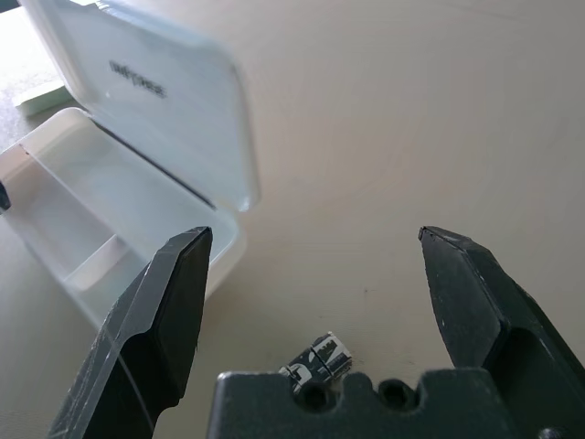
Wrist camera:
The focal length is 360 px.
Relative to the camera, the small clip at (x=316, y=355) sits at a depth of 174 millimetres.
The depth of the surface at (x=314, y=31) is 422 millimetres.
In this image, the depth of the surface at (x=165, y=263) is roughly 92 millimetres.
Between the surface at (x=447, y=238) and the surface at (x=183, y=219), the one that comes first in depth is the surface at (x=447, y=238).
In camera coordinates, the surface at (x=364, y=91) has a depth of 329 millimetres.
